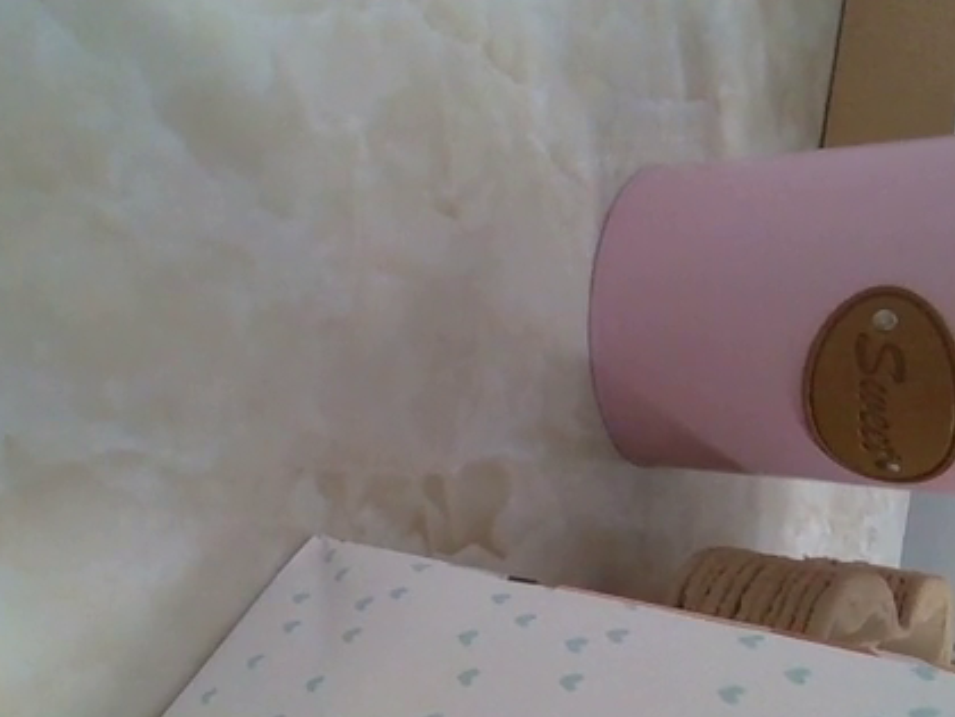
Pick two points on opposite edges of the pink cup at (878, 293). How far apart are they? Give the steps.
Actual size ≈ 9.3 cm
Edges: (878, 146), (878, 481)
Size in pixels = 481 - 146 = 335 px
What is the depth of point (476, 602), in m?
0.151
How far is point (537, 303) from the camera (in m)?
0.257
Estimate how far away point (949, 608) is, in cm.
36.6
